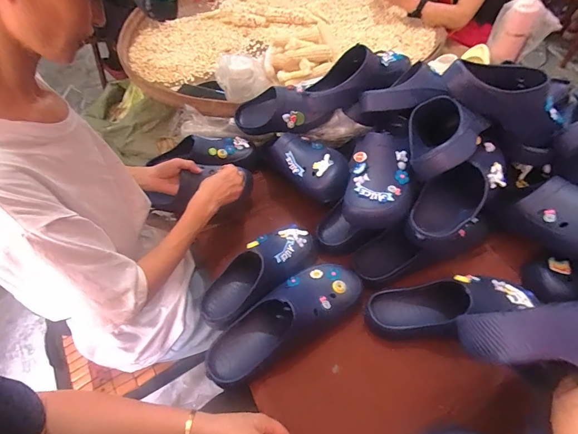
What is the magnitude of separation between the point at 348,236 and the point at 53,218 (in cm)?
50.0

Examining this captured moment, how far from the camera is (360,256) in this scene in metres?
0.661

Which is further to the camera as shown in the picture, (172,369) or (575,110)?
(172,369)

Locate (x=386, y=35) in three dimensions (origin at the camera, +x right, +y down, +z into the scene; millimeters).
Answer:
(356, -661, 1177)

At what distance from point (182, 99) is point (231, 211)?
408 millimetres

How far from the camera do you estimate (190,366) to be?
776 millimetres

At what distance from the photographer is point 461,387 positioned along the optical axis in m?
0.525

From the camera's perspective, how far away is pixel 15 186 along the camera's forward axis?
37.3cm

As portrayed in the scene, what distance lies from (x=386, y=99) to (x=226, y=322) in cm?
52.5

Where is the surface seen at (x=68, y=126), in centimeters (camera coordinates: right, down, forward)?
(-33.5, -13.7, 49.0)

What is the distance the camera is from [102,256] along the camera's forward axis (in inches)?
18.38

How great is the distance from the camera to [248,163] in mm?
854

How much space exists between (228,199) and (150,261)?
18.2 cm

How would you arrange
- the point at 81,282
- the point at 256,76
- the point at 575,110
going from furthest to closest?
the point at 256,76, the point at 575,110, the point at 81,282

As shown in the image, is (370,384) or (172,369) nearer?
(370,384)

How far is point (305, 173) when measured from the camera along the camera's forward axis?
684mm

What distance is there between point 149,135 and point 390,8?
1312 mm

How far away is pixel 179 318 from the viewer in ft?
2.375

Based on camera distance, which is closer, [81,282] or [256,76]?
[81,282]

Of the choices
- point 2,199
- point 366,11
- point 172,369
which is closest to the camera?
point 2,199

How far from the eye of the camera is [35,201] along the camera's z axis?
391 mm

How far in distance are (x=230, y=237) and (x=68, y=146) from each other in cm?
40.3

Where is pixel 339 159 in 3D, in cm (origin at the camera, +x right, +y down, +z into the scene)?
(10.4, -11.8, 66.8)
